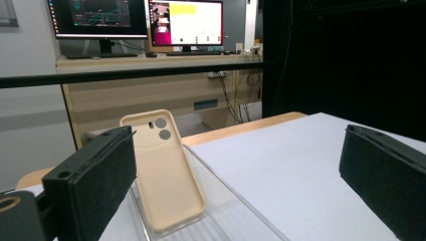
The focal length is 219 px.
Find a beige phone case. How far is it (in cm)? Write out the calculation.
Pixel: (163, 171)
Endpoints: (147, 112), (178, 223)
Apparent span = sqrt((178 - 147)^2 + (223 - 112)^2) = 115 px
Actual span: about 16.8 cm
Distance from the camera = focal length * actual span / apparent span = 219 * 16.8 / 115 = 32.0 cm
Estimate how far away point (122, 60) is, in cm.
129.9
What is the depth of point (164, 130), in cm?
34.3
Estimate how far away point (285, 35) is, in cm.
143.0
